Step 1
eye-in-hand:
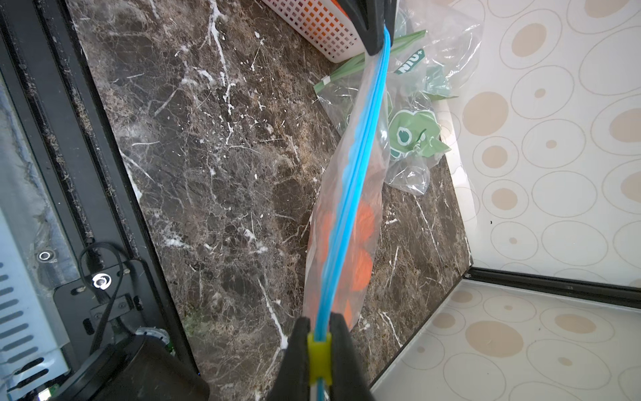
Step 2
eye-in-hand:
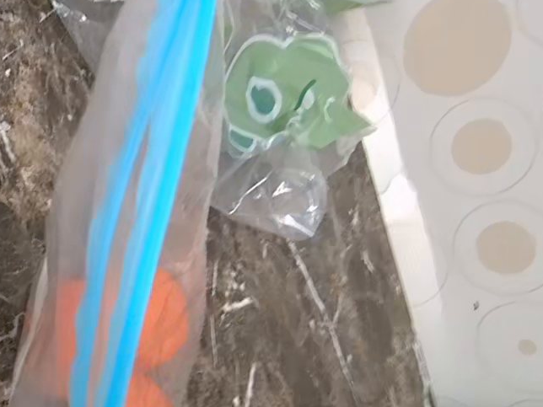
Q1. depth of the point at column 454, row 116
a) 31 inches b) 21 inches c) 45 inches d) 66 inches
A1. a

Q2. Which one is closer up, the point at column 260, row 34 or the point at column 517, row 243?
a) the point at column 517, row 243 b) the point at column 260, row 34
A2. b

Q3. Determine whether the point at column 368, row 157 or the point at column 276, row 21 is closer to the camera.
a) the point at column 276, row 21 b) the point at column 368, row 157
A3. a

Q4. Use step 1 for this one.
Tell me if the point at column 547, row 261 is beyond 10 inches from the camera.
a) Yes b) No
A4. a

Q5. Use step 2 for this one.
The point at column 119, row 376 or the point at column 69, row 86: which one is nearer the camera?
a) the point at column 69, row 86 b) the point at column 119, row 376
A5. b

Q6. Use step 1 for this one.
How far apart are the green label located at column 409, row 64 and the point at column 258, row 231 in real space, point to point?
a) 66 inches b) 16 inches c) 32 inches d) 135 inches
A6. b

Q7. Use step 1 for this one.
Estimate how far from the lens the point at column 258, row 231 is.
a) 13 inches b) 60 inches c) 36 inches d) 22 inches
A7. a

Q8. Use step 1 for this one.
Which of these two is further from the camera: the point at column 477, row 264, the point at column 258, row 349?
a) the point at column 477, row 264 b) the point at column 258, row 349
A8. a

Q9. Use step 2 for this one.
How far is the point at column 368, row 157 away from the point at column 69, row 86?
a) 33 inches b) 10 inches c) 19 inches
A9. c

